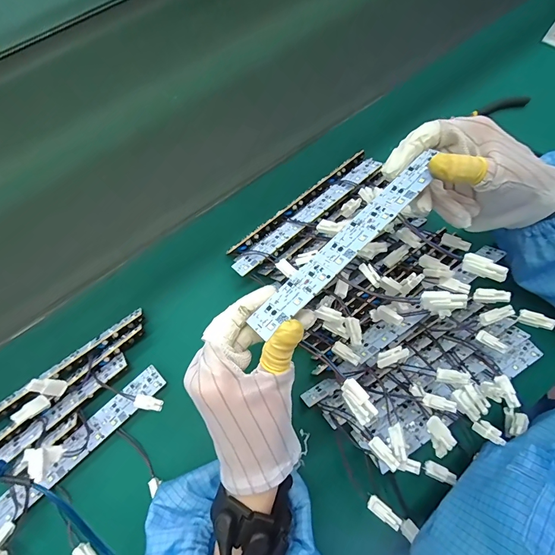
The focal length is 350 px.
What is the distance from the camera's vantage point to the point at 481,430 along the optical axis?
0.274 m

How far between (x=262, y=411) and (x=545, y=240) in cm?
26.7

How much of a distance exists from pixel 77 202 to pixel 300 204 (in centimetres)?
32.7

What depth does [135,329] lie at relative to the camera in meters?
0.340

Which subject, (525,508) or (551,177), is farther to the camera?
(551,177)

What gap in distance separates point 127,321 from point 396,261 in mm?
268

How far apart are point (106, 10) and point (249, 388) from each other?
2.020ft

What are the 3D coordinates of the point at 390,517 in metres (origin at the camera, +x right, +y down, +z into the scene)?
(0.087, 0.185, 0.274)

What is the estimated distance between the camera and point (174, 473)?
12.54 inches

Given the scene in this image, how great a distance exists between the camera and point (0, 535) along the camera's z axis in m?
0.257

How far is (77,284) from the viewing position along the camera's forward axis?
1.653ft

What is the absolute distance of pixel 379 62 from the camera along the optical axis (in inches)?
48.60

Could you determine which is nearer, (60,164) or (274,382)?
(274,382)

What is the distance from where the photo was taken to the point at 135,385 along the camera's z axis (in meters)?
0.333

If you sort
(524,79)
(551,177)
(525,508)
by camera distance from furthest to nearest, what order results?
(524,79)
(551,177)
(525,508)

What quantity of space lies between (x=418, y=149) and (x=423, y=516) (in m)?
0.307

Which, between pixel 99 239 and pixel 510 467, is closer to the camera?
pixel 510 467

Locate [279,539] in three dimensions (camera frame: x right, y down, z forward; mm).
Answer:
(1, 163, 222)

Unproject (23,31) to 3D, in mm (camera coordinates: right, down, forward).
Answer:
(-445, -432, 622)

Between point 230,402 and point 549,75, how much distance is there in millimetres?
661

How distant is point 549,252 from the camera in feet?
0.964

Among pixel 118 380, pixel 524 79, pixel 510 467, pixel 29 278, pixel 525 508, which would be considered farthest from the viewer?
pixel 524 79

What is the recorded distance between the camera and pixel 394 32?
1141 mm
